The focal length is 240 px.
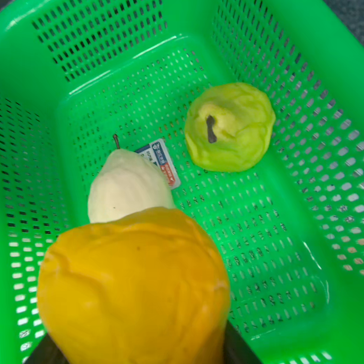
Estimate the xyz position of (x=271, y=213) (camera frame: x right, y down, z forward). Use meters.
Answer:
(0.074, 0.026, 0.222)

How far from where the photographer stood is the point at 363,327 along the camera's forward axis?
18.1cm

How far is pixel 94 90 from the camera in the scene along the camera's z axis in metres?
0.281

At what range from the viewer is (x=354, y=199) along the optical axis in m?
0.172

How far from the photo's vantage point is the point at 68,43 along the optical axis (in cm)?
23.9

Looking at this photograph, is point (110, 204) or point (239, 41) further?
point (239, 41)

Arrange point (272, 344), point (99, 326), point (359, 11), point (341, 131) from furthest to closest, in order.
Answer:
point (359, 11) → point (272, 344) → point (341, 131) → point (99, 326)

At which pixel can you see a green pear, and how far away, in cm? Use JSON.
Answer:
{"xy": [228, 129], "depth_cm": 16.5}

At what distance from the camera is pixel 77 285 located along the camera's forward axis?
0.061 meters

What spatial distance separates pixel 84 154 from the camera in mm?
257

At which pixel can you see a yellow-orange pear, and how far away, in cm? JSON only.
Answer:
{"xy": [133, 286], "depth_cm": 6.4}

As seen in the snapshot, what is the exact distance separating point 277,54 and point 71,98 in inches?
8.82

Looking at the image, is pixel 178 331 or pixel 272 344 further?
pixel 272 344

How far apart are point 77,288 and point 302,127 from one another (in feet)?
0.614

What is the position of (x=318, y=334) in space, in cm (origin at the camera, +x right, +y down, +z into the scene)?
(9.9, 10.7, 19.7)

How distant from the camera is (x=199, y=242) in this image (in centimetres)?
8.1

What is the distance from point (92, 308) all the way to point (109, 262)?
0.012 meters

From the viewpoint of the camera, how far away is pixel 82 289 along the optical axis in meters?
0.061

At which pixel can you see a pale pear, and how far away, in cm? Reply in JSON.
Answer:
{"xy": [126, 187], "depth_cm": 17.6}

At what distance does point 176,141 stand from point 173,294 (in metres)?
0.194
